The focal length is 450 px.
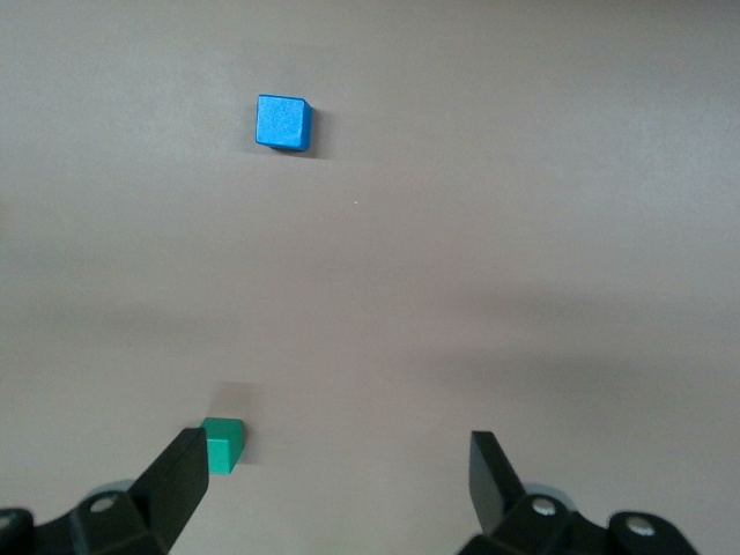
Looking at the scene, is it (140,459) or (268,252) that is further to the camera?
(140,459)

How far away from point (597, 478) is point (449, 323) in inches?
11.65

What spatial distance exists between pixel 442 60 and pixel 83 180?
44.1 centimetres

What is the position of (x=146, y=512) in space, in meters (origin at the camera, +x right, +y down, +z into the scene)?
(-0.058, 0.059, 0.113)

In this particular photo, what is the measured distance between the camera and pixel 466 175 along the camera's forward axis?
0.516 metres

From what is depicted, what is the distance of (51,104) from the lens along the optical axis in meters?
0.512

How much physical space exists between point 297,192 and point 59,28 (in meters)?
0.317

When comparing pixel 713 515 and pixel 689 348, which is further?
pixel 713 515

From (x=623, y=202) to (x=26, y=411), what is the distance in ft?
2.638

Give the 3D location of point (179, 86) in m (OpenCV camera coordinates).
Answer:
(-0.219, -0.219, 0.504)

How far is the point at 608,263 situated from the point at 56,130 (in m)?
0.670

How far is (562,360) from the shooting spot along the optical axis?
55.8cm

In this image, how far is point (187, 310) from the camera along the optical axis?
0.558 meters

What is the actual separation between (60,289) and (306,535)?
1.516 feet

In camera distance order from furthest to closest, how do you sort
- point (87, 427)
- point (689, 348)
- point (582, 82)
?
point (87, 427), point (689, 348), point (582, 82)

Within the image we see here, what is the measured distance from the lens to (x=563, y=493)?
0.595 m

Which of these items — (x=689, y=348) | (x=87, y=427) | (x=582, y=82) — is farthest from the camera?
(x=87, y=427)

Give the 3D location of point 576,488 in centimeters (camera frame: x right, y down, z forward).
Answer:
(27.2, 28.0, 59.4)

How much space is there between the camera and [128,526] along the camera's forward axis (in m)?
0.100

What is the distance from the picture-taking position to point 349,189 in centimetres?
52.3

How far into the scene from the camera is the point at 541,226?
525mm

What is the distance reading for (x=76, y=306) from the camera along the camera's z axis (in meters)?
0.561
